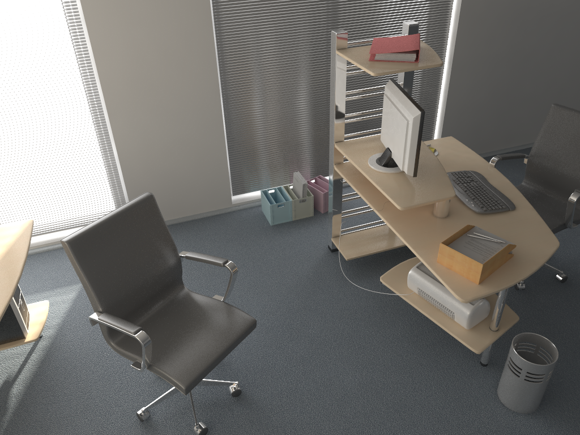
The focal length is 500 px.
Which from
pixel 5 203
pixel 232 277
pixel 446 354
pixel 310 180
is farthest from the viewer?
pixel 310 180

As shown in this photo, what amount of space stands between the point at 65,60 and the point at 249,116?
4.39ft

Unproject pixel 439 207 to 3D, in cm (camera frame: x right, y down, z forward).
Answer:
(81, -5, 272)

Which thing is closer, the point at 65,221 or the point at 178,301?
the point at 178,301

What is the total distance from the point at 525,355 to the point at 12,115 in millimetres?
3448

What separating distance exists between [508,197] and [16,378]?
2.99 metres

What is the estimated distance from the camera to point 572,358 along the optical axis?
2.84 metres

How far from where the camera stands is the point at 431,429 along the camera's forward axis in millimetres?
2500

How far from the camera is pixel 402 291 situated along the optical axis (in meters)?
2.93

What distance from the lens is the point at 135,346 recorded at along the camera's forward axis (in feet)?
7.68

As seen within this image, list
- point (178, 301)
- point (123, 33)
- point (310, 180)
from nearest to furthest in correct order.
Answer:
1. point (178, 301)
2. point (123, 33)
3. point (310, 180)

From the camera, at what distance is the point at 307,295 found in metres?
3.33

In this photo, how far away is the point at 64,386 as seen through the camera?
2.78 meters

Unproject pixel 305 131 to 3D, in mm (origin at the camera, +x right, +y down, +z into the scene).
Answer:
(125, -712, 4168)

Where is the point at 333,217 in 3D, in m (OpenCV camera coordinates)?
(0.30, 0.00, 3.53)

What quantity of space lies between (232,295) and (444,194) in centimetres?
153

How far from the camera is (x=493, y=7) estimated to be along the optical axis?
4.09m

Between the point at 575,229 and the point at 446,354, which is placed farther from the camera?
the point at 575,229

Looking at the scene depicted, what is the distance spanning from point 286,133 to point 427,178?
1619 mm

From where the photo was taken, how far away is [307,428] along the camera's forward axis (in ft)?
8.27

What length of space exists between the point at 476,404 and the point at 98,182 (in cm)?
295

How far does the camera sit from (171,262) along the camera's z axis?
252 cm

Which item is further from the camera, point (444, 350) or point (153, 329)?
point (444, 350)
